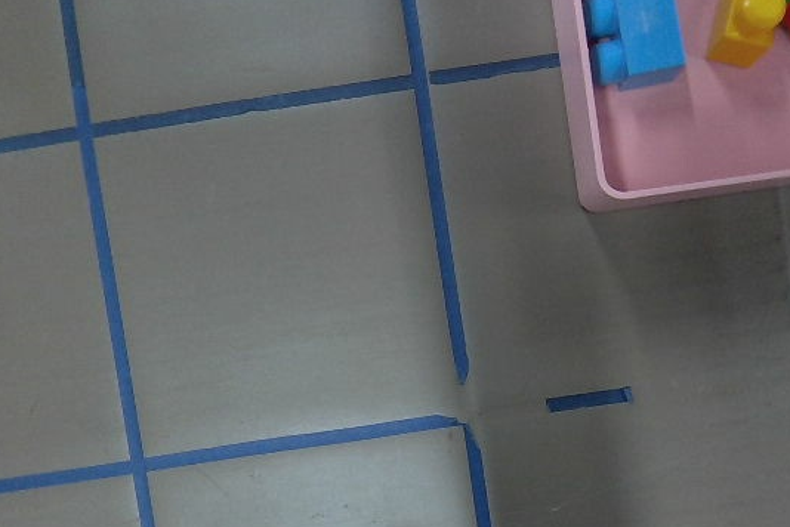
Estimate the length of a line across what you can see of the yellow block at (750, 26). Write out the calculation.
Physical span ≈ 3.7 cm
Edge pixels: (717, 19), (773, 32)
Span in the image = √((773 - 717)² + (32 - 19)²) = 57 px
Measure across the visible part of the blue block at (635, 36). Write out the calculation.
Physical span ≈ 5.3 cm
Edge pixels: (596, 43), (679, 29)
Span in the image = √((679 - 596)² + (43 - 29)²) = 84 px
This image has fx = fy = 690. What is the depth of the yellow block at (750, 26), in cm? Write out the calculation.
Depth = focal length × physical span / span in the image = 690 × 3.7 / 57 = 44.8 cm
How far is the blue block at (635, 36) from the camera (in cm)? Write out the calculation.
Depth = focal length × physical span / span in the image = 690 × 5.3 / 84 = 43.5 cm
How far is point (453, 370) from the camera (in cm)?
48.6
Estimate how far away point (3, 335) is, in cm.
49.0
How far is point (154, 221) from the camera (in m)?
0.48
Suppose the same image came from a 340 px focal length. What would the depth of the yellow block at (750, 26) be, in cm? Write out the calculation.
Depth = focal length × physical span / span in the image = 340 × 3.7 / 57 = 22.1 cm
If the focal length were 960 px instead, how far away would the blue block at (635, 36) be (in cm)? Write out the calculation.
Depth = focal length × physical span / span in the image = 960 × 5.3 / 84 = 60.6 cm
